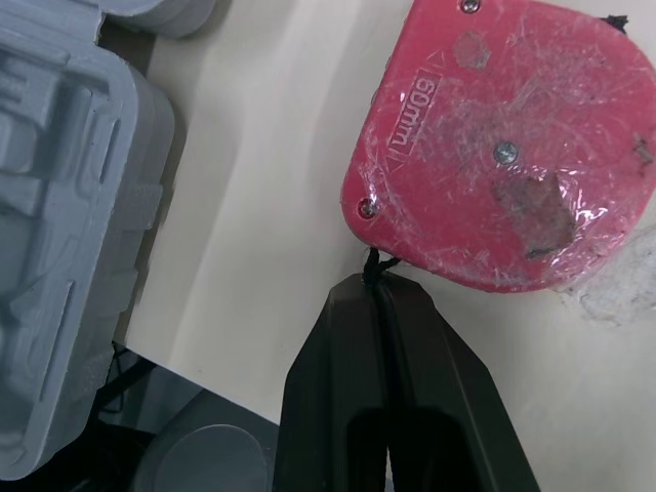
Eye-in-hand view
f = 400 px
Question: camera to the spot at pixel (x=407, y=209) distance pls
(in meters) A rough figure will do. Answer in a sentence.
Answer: The spot at pixel (x=407, y=209) has a depth from the camera of 0.08 m.

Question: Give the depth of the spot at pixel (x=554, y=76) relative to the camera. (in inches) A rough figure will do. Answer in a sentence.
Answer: The spot at pixel (x=554, y=76) is at a depth of 3 in.

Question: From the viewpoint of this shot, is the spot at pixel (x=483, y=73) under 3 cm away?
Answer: No

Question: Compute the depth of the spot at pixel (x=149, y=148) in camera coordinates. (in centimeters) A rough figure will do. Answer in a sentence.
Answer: The spot at pixel (x=149, y=148) sits 10 cm from the camera.

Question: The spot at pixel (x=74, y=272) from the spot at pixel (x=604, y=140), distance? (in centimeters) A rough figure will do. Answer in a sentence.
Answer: The distance separating the spot at pixel (x=74, y=272) and the spot at pixel (x=604, y=140) is roughly 12 cm.

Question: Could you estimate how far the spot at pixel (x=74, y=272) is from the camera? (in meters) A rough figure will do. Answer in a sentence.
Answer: The spot at pixel (x=74, y=272) appears at a camera distance of 0.10 m.

